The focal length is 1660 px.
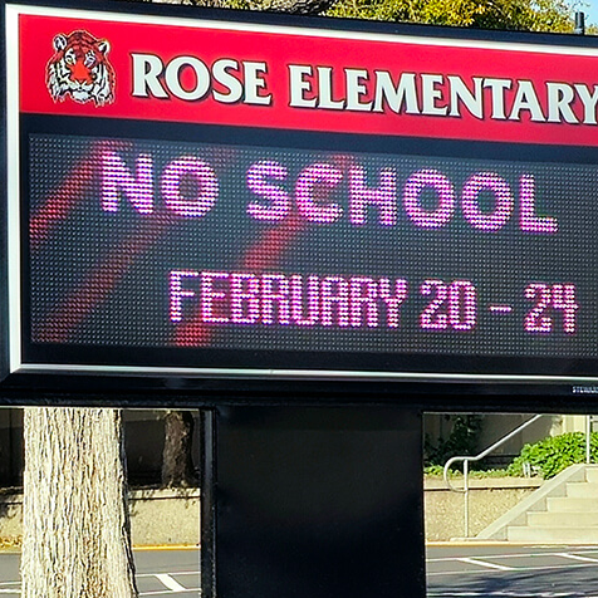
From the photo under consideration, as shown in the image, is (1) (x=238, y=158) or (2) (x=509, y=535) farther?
(2) (x=509, y=535)

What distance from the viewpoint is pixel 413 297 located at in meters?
7.10

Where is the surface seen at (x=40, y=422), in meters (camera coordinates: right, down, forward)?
(-1.59, 0.76, 10.27)

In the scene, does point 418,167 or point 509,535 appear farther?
point 509,535

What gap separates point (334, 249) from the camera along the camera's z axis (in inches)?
274

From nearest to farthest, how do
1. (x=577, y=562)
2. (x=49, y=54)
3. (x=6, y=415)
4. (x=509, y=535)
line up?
(x=49, y=54), (x=577, y=562), (x=509, y=535), (x=6, y=415)

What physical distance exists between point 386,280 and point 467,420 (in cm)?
2068

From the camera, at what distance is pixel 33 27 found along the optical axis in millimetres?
6644

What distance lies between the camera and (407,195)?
23.3ft

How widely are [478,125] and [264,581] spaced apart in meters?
2.18

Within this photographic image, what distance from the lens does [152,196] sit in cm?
672

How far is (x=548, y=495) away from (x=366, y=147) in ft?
55.7

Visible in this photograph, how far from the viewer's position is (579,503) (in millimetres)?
22897

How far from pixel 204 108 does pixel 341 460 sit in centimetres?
165

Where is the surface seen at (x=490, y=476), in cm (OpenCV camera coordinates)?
(284, 263, 2461)

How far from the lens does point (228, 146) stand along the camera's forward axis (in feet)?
22.5

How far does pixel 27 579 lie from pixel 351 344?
13.2 ft

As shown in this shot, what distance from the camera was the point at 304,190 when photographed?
22.8 feet

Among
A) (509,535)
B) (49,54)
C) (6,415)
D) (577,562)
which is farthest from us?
(6,415)

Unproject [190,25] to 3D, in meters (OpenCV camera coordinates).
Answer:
(-0.45, -1.13, 6.88)

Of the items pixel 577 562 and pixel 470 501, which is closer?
pixel 577 562

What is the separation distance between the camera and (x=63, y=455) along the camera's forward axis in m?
10.2

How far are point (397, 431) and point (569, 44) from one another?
1916 mm
